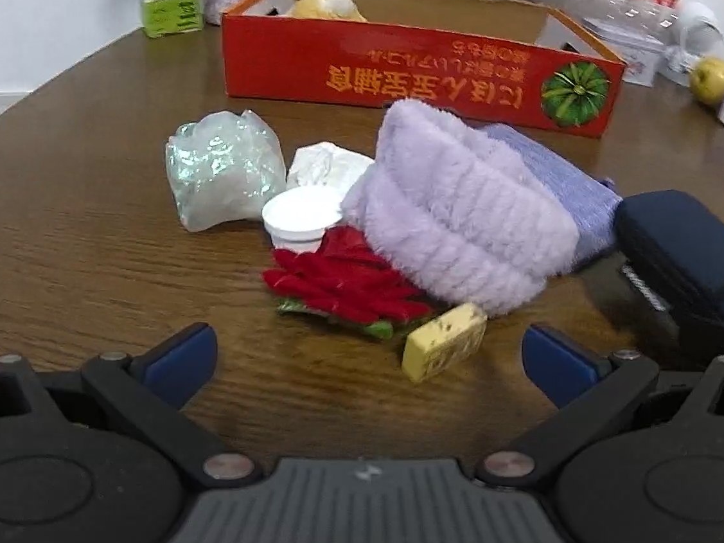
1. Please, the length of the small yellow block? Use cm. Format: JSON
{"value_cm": 3.6}
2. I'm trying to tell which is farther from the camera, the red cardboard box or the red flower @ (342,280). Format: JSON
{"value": "red cardboard box"}
